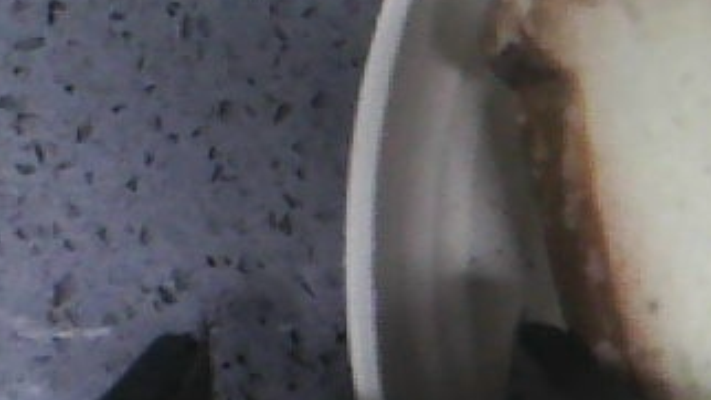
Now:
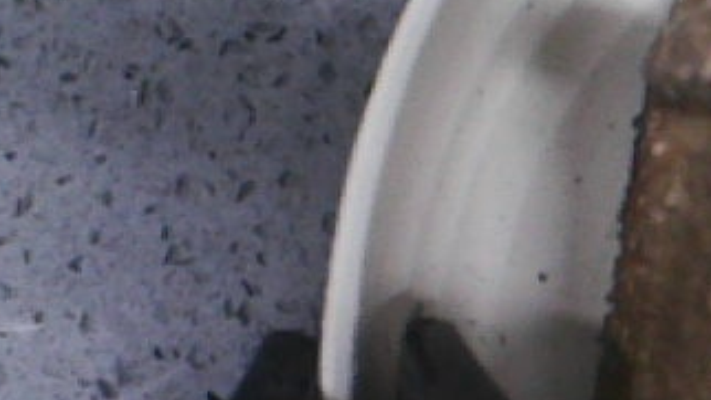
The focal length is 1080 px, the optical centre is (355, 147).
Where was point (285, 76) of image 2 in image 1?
[314, 7]
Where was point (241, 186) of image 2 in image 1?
[278, 108]
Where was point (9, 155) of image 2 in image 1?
[68, 87]
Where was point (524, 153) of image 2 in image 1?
hidden
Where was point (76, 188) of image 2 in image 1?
[129, 115]
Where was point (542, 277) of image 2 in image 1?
hidden
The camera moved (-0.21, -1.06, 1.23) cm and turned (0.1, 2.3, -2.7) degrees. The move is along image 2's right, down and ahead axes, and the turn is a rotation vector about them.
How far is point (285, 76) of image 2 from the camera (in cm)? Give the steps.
Match in image 1: (314, 7)
Lens distortion: small
With the camera's turn undone = (314, 7) rotated by (-0.1, -2.3, 2.7) degrees = (277, 6)
Disparity in y = 6 - 76 = -70 px
Pixels from centre = 6 - 147 = -141 px
Depth = (focal length × move down - pixels from centre × move ahead) / disparity = (1080 × (-1.06) - (-141) × 1.23) / (-70) = (-1144.8 - (-173.43)) / (-70) = -971.37 / (-70) = 13.9 cm
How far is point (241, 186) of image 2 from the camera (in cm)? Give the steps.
Match in image 1: (278, 108)
Lens distortion: small
With the camera's turn undone = (278, 108) rotated by (-0.1, -2.3, 2.7) degrees = (236, 105)
Disparity in y = 105 - 186 = -81 px
Pixels from centre = 105 - 147 = -42 px
Depth = (focal length × move down - pixels from centre × move ahead) / disparity = (1080 × (-1.06) - (-42) × 1.23) / (-81) = (-1144.8 - (-51.66)) / (-81) = -1093.14 / (-81) = 13.5 cm
